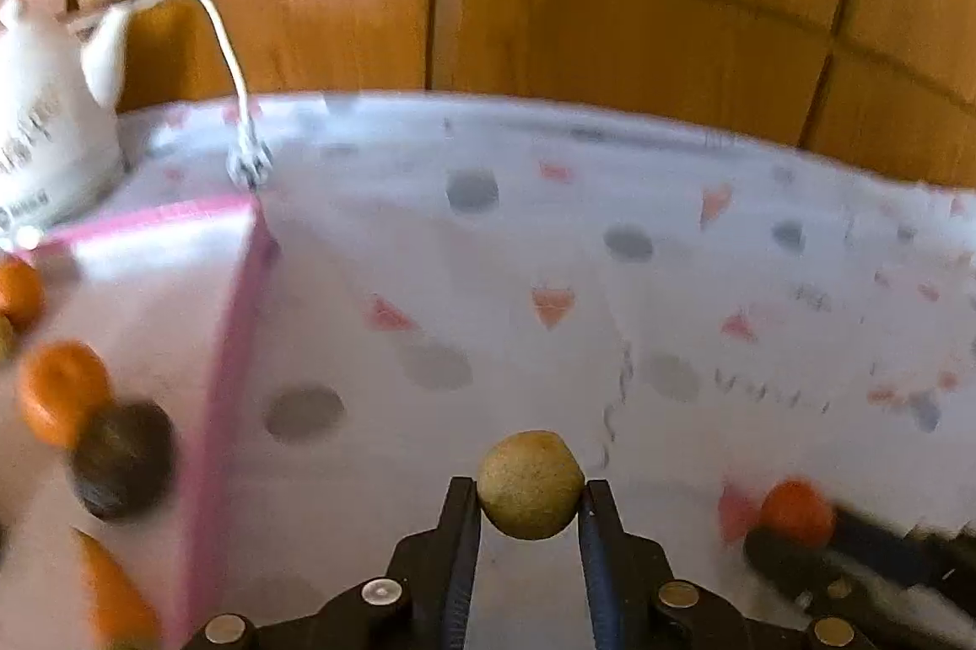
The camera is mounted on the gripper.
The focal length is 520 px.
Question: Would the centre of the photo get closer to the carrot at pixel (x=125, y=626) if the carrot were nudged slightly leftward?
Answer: no

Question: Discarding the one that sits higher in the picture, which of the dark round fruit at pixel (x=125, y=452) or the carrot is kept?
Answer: the carrot

